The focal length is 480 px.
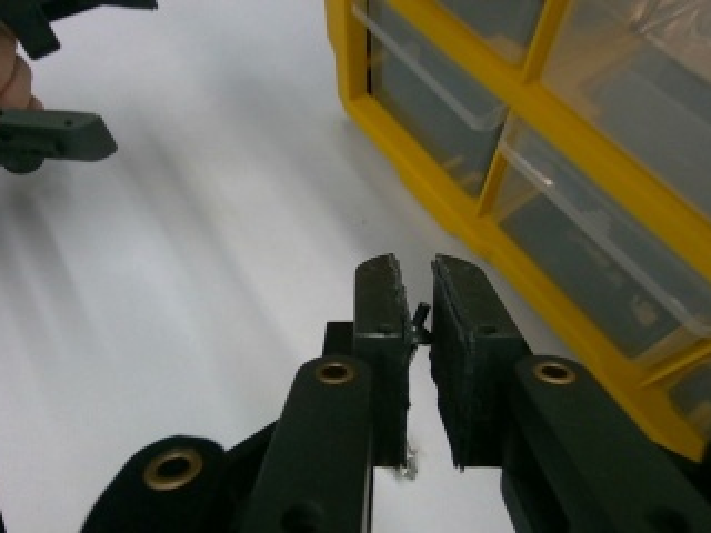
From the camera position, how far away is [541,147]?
0.197 m

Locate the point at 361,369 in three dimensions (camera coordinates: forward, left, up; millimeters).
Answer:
(69, -1, -15)

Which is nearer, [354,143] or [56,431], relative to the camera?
[56,431]

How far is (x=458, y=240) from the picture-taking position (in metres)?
0.297

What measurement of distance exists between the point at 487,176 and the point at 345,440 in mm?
219

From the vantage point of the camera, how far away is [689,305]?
169 millimetres

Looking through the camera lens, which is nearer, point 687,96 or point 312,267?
point 687,96

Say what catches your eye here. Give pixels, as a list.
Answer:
- small dark screw (418, 318)

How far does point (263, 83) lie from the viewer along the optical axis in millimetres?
370

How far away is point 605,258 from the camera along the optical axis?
0.701 feet

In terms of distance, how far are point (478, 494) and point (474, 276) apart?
6.98 inches

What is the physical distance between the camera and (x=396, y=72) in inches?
11.00

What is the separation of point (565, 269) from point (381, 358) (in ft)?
0.636

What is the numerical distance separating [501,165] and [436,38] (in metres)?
0.067

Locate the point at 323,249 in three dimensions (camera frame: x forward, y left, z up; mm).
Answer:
(297, 19, 10)

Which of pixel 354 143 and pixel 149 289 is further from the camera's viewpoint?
pixel 354 143

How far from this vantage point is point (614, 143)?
0.173 m

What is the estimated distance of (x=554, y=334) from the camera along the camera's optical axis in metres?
0.265
